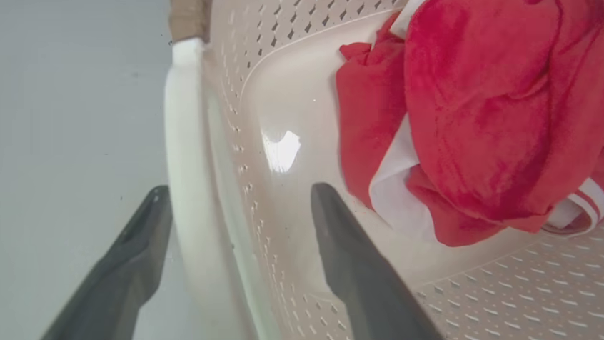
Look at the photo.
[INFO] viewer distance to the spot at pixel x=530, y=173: 215 millimeters
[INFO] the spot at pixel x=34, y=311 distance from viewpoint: 240 millimeters
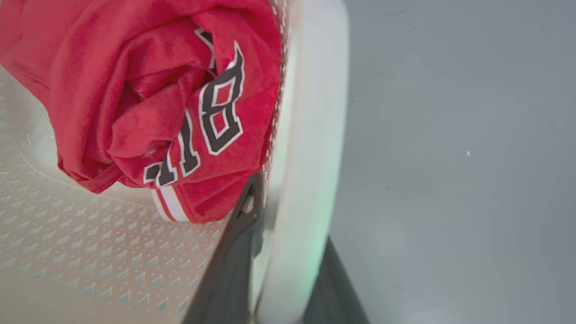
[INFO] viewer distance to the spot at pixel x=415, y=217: 239 millimeters
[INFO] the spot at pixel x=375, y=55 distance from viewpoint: 205 millimeters
